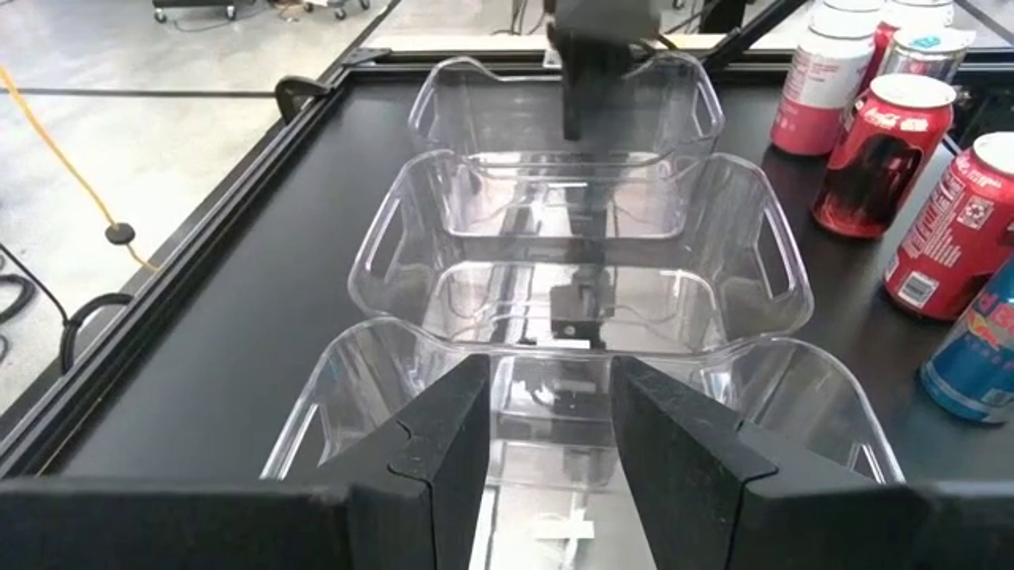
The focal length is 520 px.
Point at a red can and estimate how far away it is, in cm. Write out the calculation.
Pixel: (870, 151)
Opposite edges: (846, 135), (918, 172)
Size in the image = sqrt((918 - 846)^2 + (172 - 135)^2) = 81 px
True size: about 5.8 cm
Depth = focal length * true size / size in the image = 520 * 5.8 / 81 = 37.2 cm
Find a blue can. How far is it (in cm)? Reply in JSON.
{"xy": [968, 342], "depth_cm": 29.8}
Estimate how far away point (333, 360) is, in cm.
25.7
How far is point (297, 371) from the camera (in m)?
0.379
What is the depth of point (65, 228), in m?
2.052
